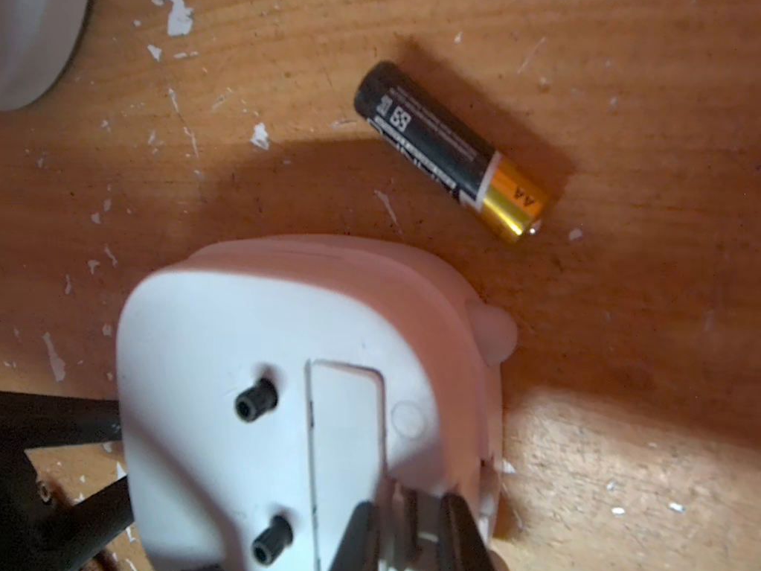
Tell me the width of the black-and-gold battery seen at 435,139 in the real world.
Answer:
13 mm
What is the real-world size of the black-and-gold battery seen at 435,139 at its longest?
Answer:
49 mm
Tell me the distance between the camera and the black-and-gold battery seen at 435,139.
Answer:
108 mm
